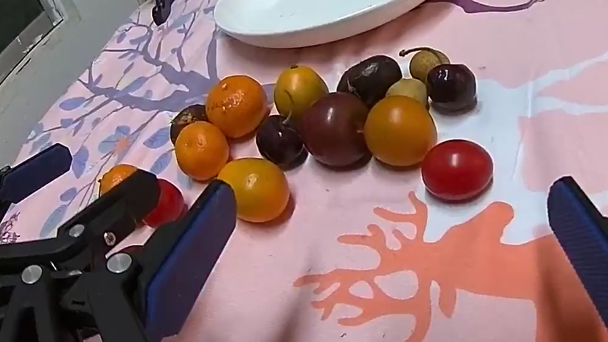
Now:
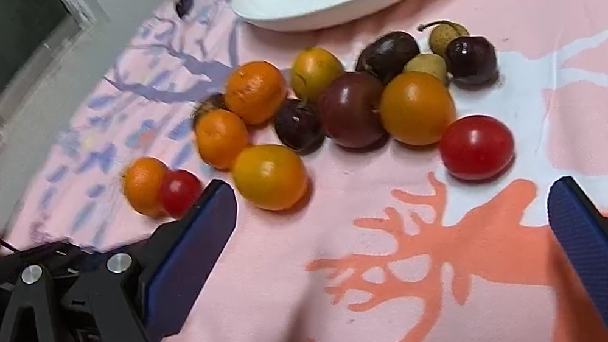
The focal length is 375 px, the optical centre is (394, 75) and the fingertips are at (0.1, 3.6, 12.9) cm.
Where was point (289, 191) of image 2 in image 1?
[272, 205]
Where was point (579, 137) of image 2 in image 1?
[552, 161]
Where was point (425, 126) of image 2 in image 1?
[408, 147]
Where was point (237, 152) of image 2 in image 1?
[218, 164]
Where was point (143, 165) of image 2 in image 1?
[121, 170]
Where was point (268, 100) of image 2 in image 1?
[250, 115]
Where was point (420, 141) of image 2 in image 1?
[402, 162]
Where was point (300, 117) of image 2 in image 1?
[283, 133]
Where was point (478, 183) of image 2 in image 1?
[457, 203]
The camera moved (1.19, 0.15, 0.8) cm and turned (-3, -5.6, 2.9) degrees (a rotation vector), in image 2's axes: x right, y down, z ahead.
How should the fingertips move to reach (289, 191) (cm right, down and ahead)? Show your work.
Match in image 1: (272, 205)
Lens distortion: too large to triangulate
Estimated depth: about 17.6 cm
Right of the camera: about -5.3 cm
Down from the camera: about 5.8 cm
From the fingertips = (right, down, depth) - fingertips = (-5.3, 5.8, 17.6) - (0.1, 3.6, 12.9) = (-5.4, 2.2, 4.7) cm
Between the fingers? no
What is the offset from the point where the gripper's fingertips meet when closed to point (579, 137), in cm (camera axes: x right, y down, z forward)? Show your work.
Match in image 1: (552, 161)
Lens distortion: too large to triangulate
Estimated depth: about 15.8 cm
Right of the camera: about 8.6 cm
Down from the camera: about 2.9 cm
From the fingertips = (right, down, depth) - fingertips = (8.6, 2.9, 15.8) - (0.1, 3.6, 12.9) = (8.5, -0.7, 2.9) cm
Between the fingers? no
